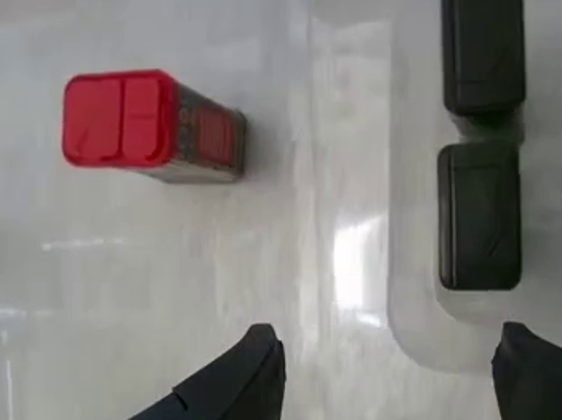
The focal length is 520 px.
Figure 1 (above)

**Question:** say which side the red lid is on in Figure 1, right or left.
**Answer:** Left.

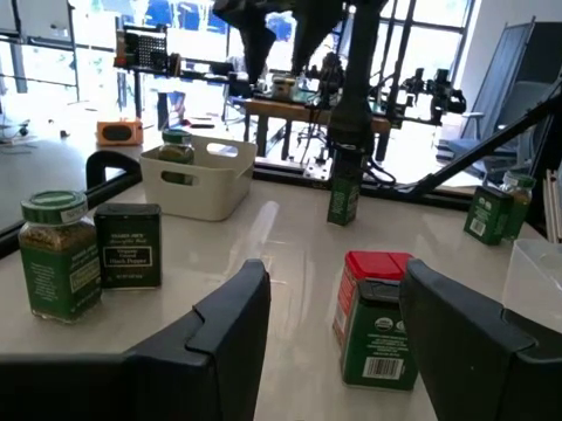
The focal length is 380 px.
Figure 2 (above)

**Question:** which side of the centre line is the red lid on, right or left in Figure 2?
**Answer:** Right.

